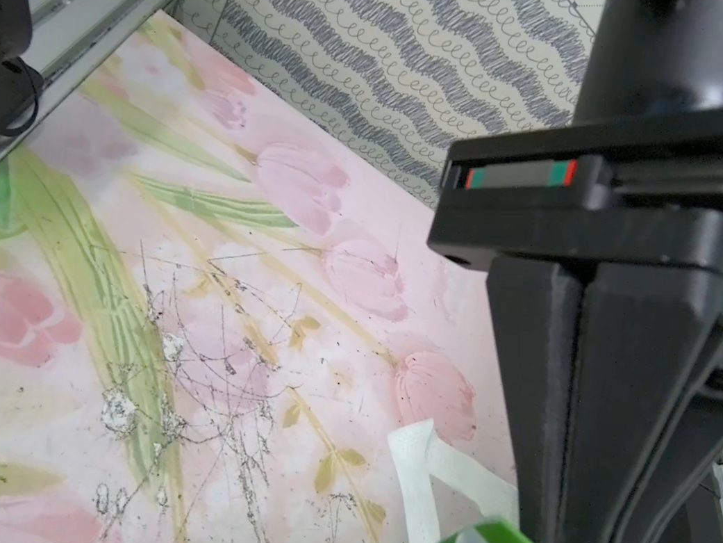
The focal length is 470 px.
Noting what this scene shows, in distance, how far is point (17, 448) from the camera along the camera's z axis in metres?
0.29

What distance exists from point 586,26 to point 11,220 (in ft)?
1.65

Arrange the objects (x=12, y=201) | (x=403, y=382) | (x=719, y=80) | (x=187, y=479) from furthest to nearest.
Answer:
(x=403, y=382)
(x=12, y=201)
(x=187, y=479)
(x=719, y=80)

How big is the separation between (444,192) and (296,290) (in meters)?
0.33

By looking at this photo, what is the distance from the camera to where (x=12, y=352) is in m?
0.31

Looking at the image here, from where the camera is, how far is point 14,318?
0.32 metres

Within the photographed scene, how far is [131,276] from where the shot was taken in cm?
36.7

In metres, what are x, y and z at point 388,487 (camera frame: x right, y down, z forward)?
(0.024, 0.171, 0.385)

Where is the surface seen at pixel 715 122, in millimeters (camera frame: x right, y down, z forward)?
(56, -22, 67)

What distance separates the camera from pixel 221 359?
0.37 meters

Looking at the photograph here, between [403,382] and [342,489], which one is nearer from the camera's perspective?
[342,489]

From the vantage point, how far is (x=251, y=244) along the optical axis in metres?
0.43

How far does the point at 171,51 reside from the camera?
49.4 cm

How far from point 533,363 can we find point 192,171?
403 mm

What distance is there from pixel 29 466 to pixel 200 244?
18.0cm

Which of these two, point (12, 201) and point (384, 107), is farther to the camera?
point (384, 107)

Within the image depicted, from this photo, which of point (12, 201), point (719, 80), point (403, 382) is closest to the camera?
point (719, 80)

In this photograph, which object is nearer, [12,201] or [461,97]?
[12,201]

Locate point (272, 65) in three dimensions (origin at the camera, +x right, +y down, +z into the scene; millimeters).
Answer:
(-93, -215, 583)

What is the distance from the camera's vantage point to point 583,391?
3.07 inches

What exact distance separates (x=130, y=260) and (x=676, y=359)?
1.220ft

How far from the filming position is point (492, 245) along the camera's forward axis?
0.316ft

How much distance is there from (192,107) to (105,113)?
7.3 cm
